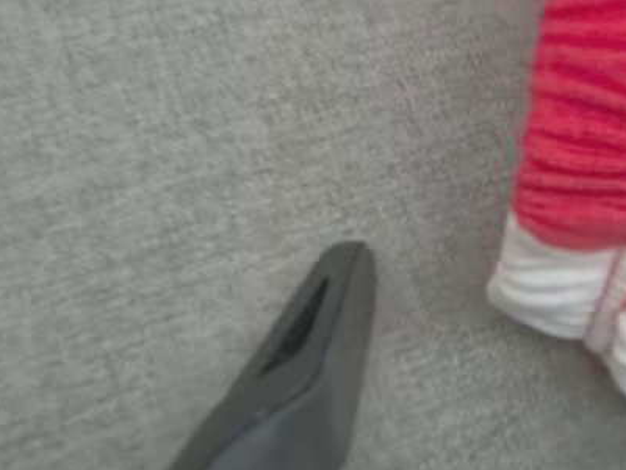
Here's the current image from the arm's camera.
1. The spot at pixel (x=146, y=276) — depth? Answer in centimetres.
Roughly 10.8 cm.
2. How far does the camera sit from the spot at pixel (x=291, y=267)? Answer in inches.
The depth is 4.2 in.
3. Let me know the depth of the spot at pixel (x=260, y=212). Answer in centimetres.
Roughly 10.9 cm from the viewpoint.
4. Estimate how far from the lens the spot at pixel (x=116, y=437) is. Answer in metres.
About 0.102 m.
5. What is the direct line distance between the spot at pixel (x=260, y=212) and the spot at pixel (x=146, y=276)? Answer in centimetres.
It comes to 1.6 cm.
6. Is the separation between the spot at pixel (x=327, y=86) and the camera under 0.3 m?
yes
